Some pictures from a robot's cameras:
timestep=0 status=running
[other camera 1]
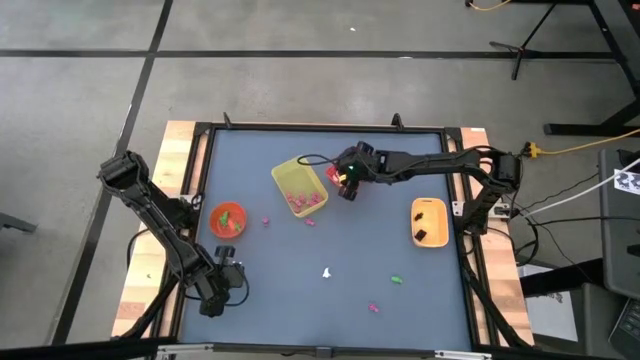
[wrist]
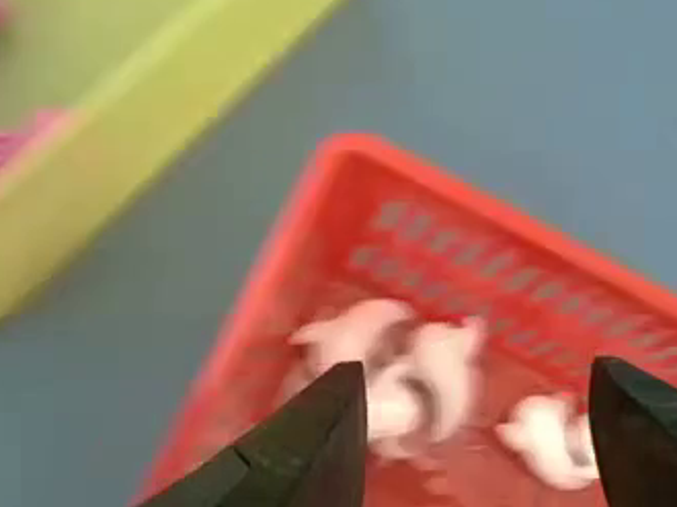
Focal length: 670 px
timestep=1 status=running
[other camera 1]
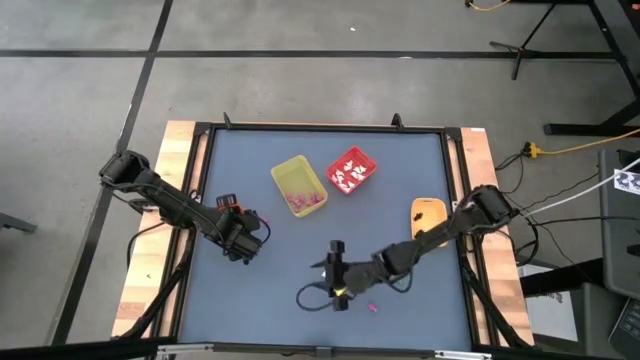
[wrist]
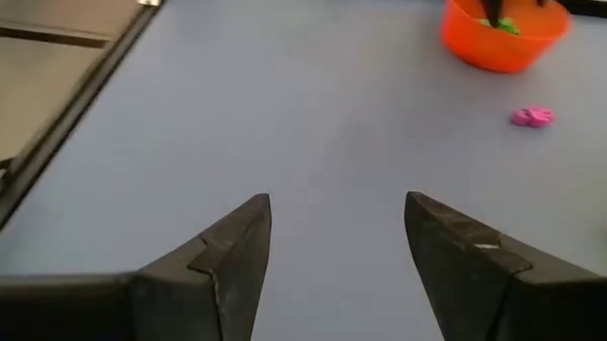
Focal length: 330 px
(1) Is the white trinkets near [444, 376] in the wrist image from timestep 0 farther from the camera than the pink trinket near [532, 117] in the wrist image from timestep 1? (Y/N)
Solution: N.
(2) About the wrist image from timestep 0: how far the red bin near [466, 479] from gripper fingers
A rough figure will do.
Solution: Approx. 8 cm.
